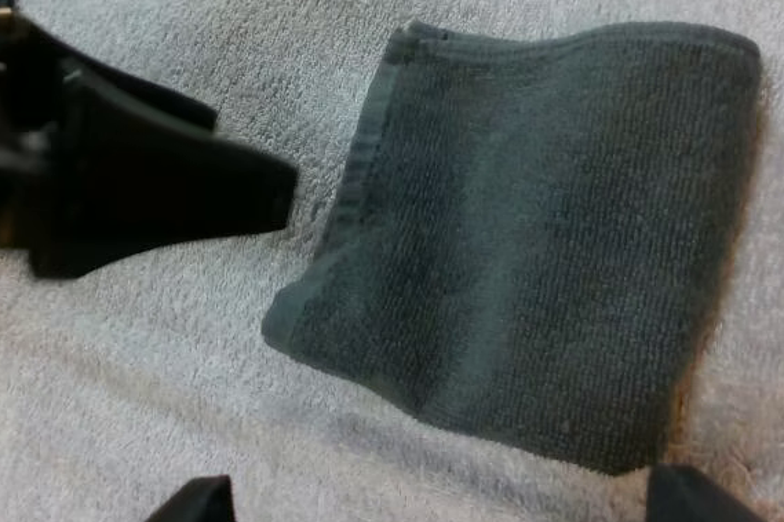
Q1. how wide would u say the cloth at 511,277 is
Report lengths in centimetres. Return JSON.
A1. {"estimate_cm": 15.2}

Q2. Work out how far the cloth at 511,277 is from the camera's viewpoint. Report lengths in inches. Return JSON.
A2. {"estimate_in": 11.9}

